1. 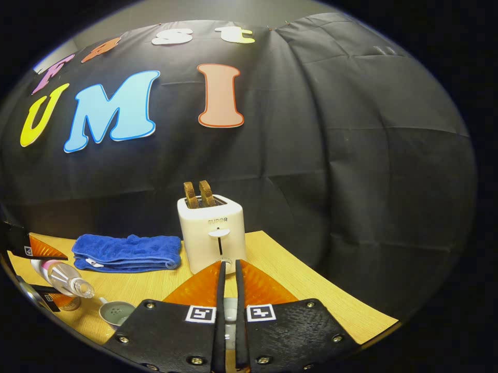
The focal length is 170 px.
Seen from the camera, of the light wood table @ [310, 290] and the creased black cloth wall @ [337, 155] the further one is the creased black cloth wall.
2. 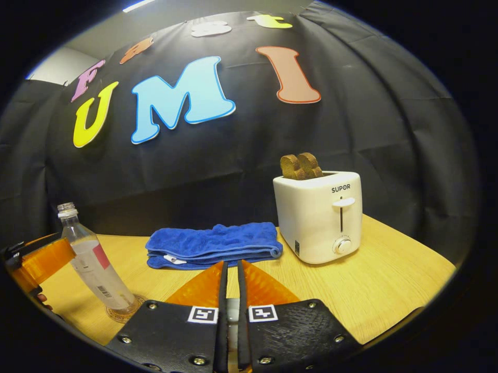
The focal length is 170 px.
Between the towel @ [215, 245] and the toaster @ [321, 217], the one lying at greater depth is the towel.
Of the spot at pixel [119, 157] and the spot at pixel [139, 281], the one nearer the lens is the spot at pixel [139, 281].
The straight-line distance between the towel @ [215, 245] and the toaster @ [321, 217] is 8.6 in.
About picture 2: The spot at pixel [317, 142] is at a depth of 17.1 in.
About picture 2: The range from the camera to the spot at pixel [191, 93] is 15.3 in.
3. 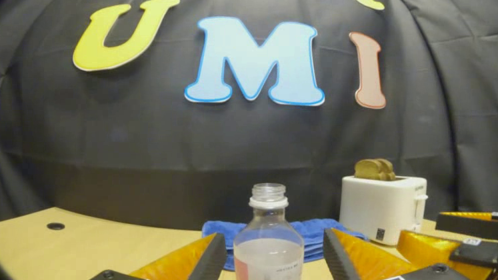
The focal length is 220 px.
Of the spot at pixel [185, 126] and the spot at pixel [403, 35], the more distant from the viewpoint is the spot at pixel [403, 35].
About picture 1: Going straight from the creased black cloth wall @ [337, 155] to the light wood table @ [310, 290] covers 15.2 in.
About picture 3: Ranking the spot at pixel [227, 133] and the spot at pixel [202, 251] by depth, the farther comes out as the spot at pixel [227, 133].
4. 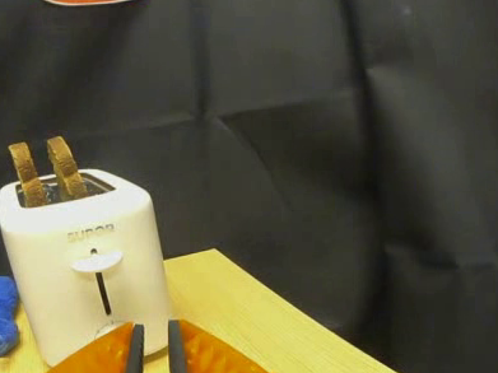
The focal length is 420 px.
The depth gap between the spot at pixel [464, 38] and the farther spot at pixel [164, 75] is 5.3 in.
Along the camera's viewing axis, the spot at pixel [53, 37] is 16.2 in out.
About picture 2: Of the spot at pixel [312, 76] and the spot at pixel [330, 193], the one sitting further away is the spot at pixel [312, 76].
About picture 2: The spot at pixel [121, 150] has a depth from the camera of 16.0 in.
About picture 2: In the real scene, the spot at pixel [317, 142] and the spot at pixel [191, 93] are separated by 15.4 in, point to point.
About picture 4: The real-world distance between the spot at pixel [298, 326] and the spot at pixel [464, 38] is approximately 14.1 in.
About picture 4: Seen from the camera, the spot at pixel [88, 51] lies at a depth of 17.4 in.
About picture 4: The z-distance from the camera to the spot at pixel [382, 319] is 19.9 in.
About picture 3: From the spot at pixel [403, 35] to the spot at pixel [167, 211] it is 47.5 in.
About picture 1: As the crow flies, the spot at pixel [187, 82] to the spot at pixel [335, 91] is 18.7 in.
